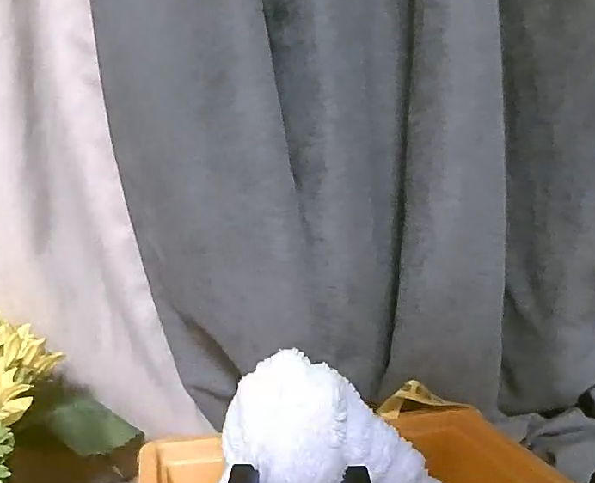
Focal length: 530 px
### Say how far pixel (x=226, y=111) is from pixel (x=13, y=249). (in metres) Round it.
0.20 m

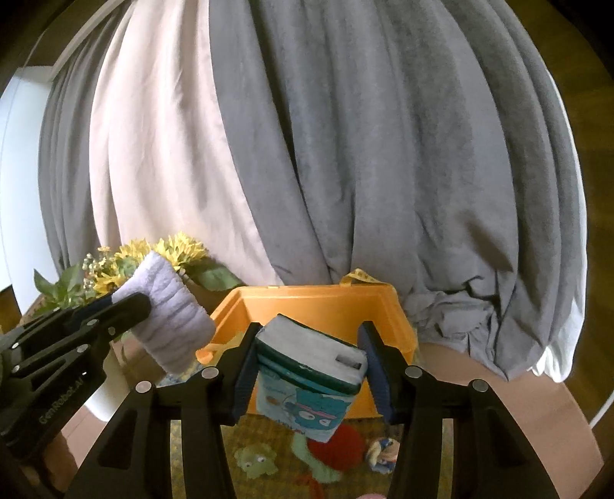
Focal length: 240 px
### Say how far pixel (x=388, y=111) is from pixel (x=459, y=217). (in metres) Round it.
0.21 m

